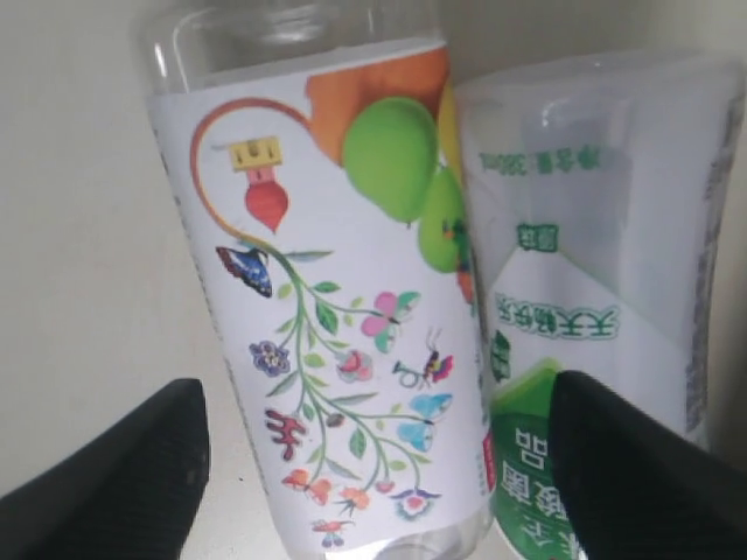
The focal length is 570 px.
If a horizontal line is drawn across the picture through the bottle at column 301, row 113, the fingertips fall below it.
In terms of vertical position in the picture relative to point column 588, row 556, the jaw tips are further up.
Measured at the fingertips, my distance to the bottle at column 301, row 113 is 6cm.
